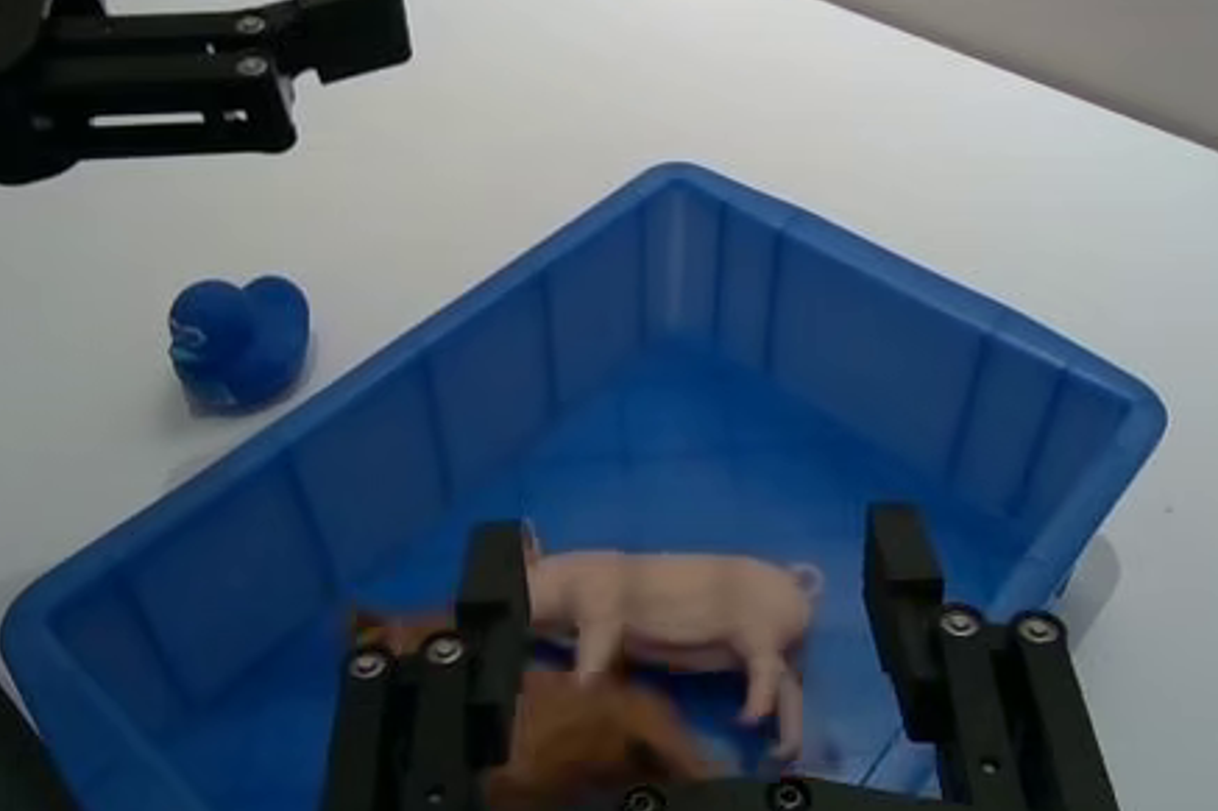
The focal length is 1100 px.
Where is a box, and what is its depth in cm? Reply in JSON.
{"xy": [979, 411], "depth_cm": 33.1}
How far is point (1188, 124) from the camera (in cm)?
52.1
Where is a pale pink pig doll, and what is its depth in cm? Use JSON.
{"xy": [656, 606], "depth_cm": 29.1}
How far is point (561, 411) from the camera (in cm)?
37.4
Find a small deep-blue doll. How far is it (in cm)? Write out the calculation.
Pixel: (235, 341)
Endpoints: (172, 349), (311, 342)
Apparent size = sqrt((311 - 172)^2 + (349 - 342)^2) = 139 px
Actual size ≈ 4.6 cm
Distance from the camera = focal length * actual size / apparent size = 1100 * 4.6 / 139 = 36.4 cm
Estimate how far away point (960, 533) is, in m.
0.342
